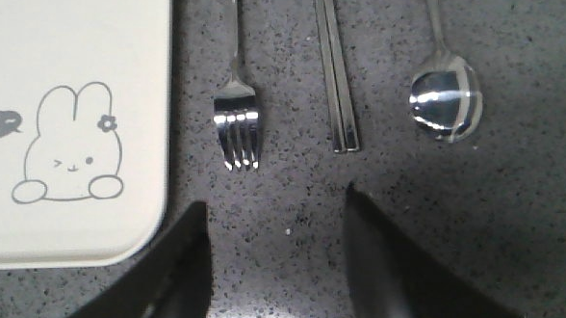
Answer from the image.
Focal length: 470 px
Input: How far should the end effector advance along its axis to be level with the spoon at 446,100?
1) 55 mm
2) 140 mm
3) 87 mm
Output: 2) 140 mm
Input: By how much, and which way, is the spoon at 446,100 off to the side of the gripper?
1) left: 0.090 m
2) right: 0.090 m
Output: 2) right: 0.090 m
